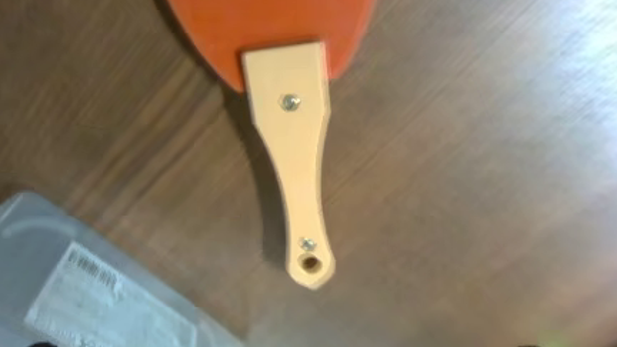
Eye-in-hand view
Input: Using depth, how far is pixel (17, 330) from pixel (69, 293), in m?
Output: ~0.037 m.
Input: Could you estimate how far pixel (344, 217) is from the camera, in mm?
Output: ~257 mm.
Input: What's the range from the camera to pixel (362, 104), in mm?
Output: ~232 mm.
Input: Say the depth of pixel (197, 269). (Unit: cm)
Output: ~26.4 cm.
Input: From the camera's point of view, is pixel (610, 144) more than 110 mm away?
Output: Yes.
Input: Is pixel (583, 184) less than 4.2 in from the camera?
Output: No.
